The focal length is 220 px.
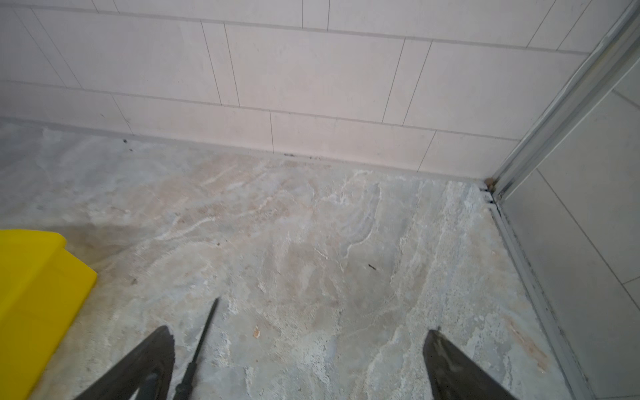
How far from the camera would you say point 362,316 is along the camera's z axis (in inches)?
10.80

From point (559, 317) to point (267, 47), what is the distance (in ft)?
1.827

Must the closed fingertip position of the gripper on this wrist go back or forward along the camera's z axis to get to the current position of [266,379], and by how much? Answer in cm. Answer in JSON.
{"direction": "forward", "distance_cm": 14.0}

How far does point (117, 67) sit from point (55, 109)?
0.203 m

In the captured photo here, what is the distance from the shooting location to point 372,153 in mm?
459

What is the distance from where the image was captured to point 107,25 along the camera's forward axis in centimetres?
34.5

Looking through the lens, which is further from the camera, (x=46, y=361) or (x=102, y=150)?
(x=102, y=150)

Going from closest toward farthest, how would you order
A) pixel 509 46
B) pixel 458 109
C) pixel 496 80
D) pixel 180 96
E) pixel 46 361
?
pixel 46 361 → pixel 509 46 → pixel 496 80 → pixel 458 109 → pixel 180 96

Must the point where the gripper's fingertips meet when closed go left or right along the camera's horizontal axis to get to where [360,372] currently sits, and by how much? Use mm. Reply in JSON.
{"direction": "right", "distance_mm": 54}

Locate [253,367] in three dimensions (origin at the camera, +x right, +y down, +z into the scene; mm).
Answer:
(-61, 157, 240)

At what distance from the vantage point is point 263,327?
26.5 centimetres

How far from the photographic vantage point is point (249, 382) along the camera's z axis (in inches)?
9.14

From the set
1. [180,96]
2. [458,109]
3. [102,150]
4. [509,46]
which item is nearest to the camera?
[509,46]

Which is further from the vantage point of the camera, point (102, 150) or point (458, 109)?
point (102, 150)

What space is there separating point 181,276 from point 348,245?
0.765ft

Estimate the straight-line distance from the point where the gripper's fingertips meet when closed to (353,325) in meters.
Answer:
0.198

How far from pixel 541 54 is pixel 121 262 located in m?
0.641

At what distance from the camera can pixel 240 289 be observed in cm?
29.2

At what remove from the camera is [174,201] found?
0.381 m

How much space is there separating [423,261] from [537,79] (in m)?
0.305

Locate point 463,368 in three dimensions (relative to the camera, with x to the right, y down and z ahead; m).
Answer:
(0.046, 0.045, 0.068)

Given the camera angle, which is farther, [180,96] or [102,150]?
[102,150]

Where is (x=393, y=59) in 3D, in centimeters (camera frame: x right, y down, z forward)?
(12.5, -21.5, 34.2)

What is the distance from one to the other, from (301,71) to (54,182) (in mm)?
474

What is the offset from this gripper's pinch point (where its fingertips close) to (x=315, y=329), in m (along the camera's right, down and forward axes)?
(0.007, 0.081, 0.170)

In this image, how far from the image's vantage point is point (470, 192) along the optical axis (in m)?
0.411

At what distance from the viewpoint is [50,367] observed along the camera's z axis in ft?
0.769
